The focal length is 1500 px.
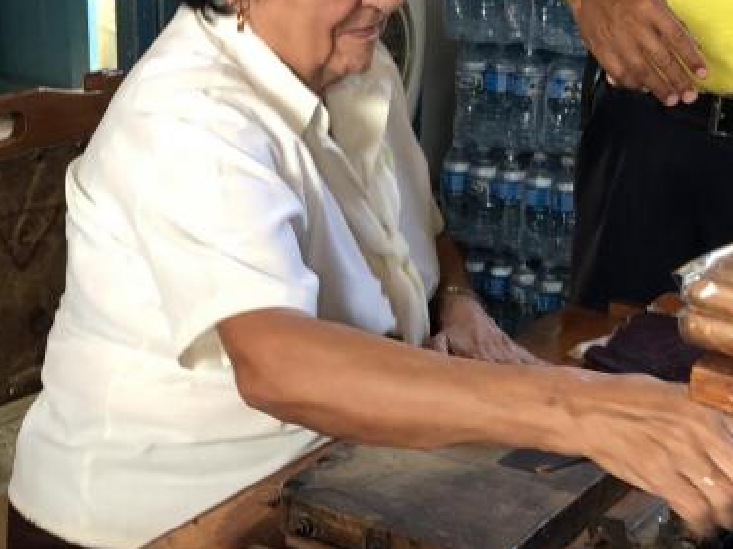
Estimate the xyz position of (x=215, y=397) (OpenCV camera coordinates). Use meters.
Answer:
(-0.16, 0.13, 1.55)

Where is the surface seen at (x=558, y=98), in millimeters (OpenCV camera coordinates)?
(537, -493, 4282)

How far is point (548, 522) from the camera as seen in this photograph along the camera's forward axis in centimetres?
127

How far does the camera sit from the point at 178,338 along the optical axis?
55.6 inches

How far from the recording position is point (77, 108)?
6.13 feet

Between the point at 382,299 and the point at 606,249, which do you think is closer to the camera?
the point at 382,299

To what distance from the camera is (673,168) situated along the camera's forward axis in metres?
2.23

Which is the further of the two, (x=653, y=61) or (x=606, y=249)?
(x=606, y=249)

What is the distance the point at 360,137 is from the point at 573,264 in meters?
0.78

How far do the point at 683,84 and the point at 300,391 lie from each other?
0.72 meters

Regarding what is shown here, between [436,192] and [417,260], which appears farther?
[436,192]

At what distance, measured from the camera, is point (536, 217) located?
14.4 ft

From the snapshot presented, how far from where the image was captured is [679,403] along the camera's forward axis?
3.77 feet

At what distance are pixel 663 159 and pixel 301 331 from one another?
1.03m

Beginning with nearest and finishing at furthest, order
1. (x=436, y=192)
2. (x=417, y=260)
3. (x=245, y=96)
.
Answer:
(x=245, y=96) → (x=417, y=260) → (x=436, y=192)

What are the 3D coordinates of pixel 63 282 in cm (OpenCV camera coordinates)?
(-38, 1, 188)

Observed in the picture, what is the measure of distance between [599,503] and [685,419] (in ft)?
0.71

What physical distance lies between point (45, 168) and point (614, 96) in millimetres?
914

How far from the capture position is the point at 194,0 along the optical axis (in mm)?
1643

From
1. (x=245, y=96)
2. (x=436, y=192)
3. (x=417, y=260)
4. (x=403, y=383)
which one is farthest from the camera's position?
(x=436, y=192)

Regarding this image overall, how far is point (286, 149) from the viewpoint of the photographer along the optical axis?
157 cm

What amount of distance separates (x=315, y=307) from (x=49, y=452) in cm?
37

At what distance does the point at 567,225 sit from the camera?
4.29 m
